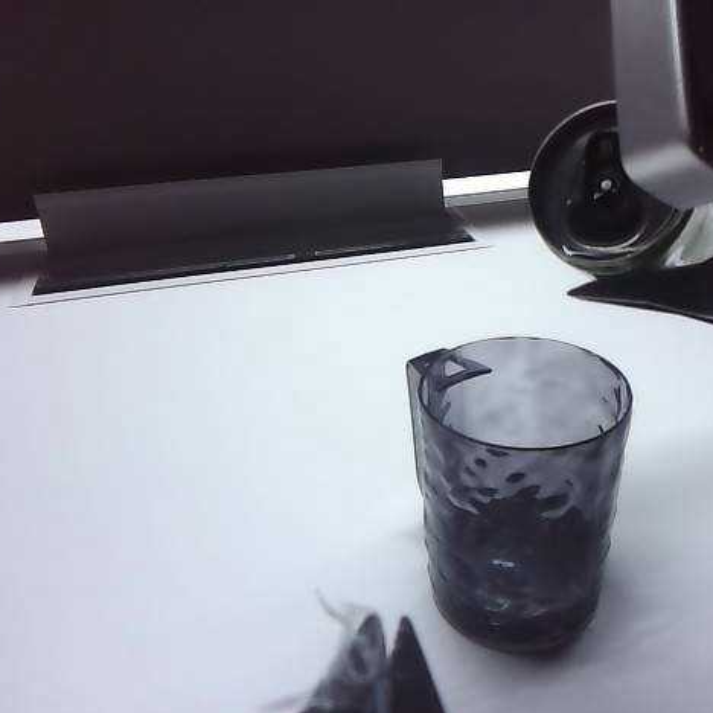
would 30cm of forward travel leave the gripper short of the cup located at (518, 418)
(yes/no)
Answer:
No
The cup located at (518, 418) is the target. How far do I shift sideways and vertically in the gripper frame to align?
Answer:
Right: 3.6cm, down: 8.4cm
